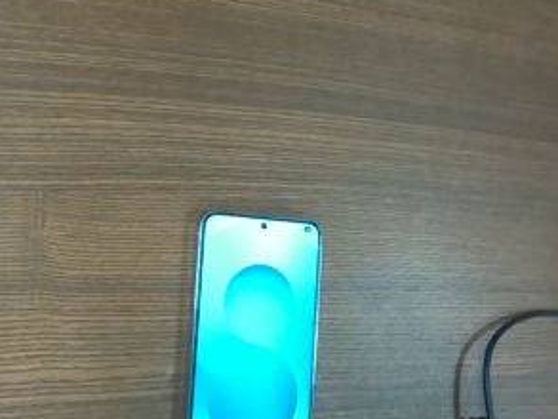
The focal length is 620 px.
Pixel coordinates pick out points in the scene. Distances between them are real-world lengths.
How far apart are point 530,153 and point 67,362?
0.325 m

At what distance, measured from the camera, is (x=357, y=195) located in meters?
0.373

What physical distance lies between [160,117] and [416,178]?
0.163m

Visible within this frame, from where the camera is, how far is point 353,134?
1.231ft

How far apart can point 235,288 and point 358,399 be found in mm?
103

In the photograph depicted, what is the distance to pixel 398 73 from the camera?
394mm

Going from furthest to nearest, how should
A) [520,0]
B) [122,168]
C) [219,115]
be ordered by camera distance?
1. [520,0]
2. [219,115]
3. [122,168]

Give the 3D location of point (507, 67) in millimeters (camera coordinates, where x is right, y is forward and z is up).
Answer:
(147, 435, 93)

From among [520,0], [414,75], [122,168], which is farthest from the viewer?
[520,0]

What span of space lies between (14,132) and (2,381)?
0.120m

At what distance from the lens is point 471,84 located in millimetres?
419

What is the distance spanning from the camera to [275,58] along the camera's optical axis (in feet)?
1.168

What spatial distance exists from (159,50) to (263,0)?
7.1cm

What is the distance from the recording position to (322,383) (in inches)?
13.86

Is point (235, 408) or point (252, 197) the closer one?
point (235, 408)

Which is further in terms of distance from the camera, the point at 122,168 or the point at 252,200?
the point at 252,200

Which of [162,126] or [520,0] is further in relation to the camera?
[520,0]

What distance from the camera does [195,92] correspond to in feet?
1.088

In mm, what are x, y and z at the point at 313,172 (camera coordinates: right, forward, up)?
(18, 361, 21)

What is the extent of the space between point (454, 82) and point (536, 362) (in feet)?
0.617

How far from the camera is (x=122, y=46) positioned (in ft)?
1.035

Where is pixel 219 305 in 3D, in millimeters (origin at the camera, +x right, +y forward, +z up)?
(-32, 320, -50)

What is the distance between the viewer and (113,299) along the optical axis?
0.301m
